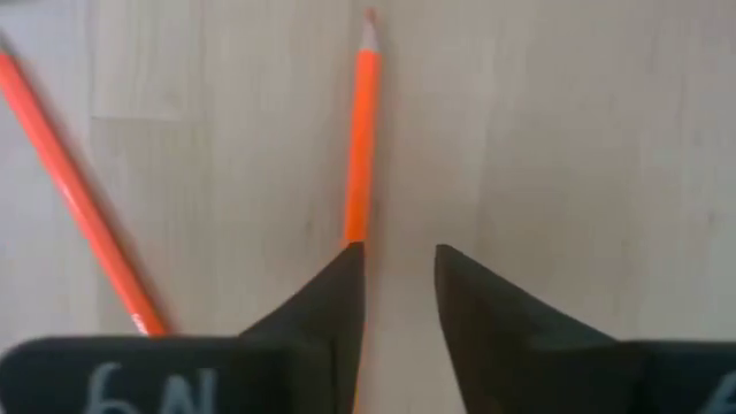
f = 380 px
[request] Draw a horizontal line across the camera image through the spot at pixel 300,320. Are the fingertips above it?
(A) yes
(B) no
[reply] (A) yes
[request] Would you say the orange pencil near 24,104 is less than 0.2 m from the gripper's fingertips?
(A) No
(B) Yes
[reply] (B) Yes
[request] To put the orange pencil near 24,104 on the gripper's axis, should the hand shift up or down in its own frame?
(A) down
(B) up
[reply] (B) up
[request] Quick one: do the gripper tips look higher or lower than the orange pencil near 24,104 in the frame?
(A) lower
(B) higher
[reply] (A) lower
